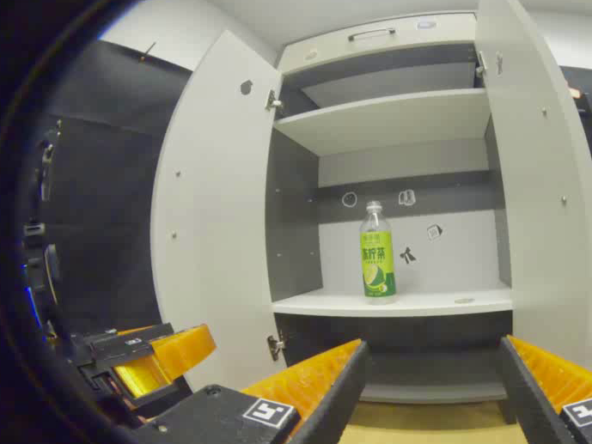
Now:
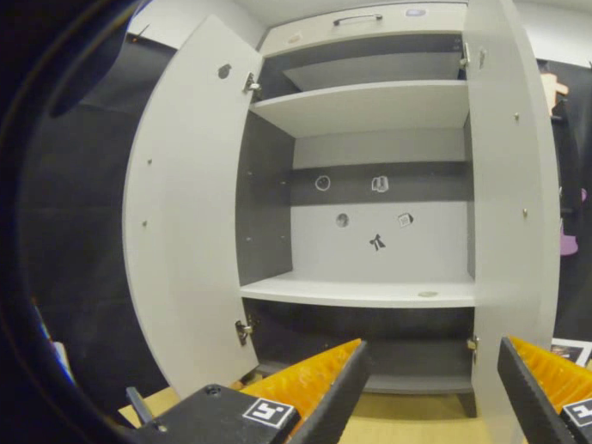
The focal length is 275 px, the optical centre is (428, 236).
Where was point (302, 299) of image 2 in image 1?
[334, 312]
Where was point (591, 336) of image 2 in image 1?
out of view
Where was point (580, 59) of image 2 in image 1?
[586, 62]
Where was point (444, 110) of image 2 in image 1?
[464, 120]
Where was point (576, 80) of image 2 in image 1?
[585, 83]
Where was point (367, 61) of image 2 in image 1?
[384, 76]
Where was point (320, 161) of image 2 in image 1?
[346, 177]
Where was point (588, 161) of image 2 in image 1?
out of view
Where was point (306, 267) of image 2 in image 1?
[337, 283]
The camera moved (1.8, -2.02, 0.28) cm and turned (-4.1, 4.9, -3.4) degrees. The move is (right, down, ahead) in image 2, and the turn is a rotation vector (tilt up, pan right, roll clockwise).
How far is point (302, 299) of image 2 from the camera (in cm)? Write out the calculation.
Match in image 1: (334, 312)
Lens distortion: too large to triangulate
Depth ≈ 48.1 cm
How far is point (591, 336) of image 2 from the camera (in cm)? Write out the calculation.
Match in image 1: out of view, so can't triangulate
Depth ≈ 94.1 cm
